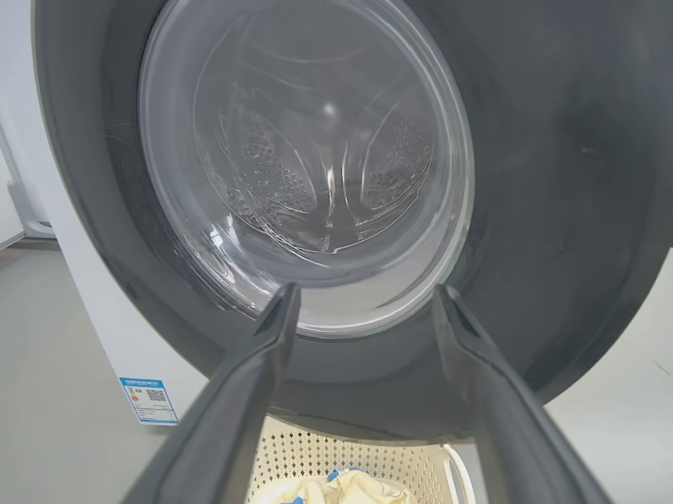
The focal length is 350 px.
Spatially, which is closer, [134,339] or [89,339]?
[134,339]

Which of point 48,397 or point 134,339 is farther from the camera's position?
point 48,397

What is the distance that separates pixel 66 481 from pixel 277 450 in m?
0.321

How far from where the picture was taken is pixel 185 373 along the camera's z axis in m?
0.505

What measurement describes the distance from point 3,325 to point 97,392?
1.235 ft

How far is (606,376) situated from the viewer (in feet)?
2.227

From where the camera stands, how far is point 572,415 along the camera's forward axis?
602 millimetres

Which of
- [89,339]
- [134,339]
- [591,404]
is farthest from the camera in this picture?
[89,339]

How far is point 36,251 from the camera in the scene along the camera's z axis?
1.148 m

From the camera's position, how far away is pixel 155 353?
0.488m

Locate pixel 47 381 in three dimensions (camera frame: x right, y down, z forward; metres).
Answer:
(-0.550, 0.246, 0.683)

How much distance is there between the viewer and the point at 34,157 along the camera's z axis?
0.359 meters

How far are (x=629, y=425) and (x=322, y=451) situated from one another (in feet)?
1.824

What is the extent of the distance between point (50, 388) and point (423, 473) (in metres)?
0.683

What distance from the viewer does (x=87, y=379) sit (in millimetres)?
686

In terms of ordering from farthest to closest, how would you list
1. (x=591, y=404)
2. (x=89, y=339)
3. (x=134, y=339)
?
(x=89, y=339) → (x=591, y=404) → (x=134, y=339)

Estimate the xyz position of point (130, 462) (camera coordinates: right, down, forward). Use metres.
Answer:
(-0.315, 0.322, 0.545)

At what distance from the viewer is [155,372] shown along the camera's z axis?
507mm

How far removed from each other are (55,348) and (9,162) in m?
0.636

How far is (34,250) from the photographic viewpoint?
1.157m

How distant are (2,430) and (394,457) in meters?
0.644

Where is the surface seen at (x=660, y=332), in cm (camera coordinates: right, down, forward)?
(80.9, 20.5, 79.0)
